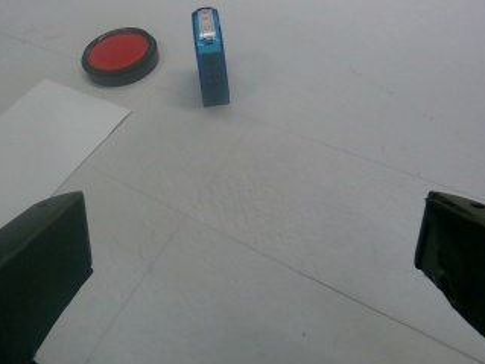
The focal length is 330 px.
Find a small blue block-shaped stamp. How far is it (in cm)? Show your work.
Location: (210, 57)
Edges: (196, 58), (224, 54)
Size in pixels = √((224 − 196)² + (58 − 54)²) = 28 px
True size ≈ 2.0 cm
Depth = focal length × true size / size in pixels = 330 × 2.0 / 28 = 23.6 cm
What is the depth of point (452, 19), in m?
0.293
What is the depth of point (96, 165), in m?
0.238
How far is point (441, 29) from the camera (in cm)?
28.7
